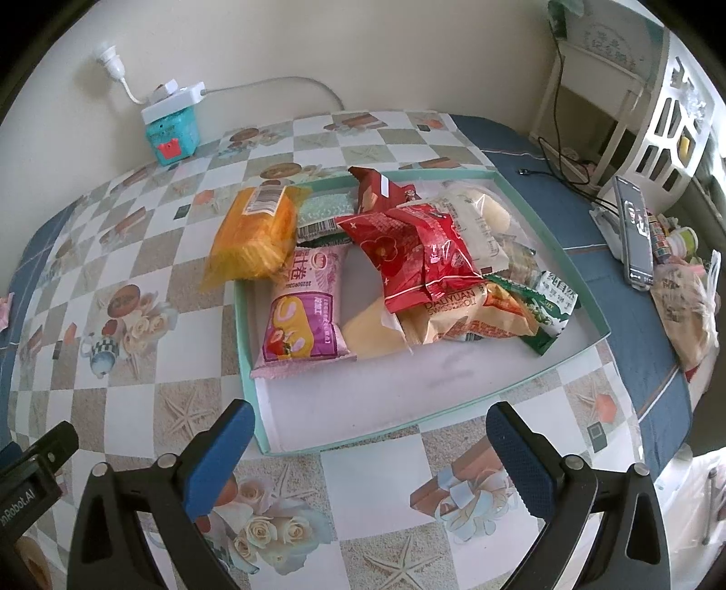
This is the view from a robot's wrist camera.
**Question:** Which is the more distant of the point at (569, 366) and the point at (274, 251)?
**Answer:** The point at (569, 366)

**Question:** Give the 3D distance separating the red foil bag at (417, 254) and the shallow teal-rimmed cardboard tray at (571, 270).
**Answer:** 18.1 centimetres

**Question:** Please report how much more distance separates the camera from the shallow teal-rimmed cardboard tray at (571, 270) than from the orange cellophane pack at (256, 231).
**Answer:** 6.0 centimetres

**Question:** How far is the red foil bag at (417, 254) from me, looking through this camera?
**Answer:** 15.3 centimetres

**Question:** distance from camera to the point at (355, 477)?
**Answer:** 15.2 centimetres

**Question:** Need to know if the point at (508, 371) is further from the camera than the point at (268, 549). Yes or no?
**Answer:** Yes

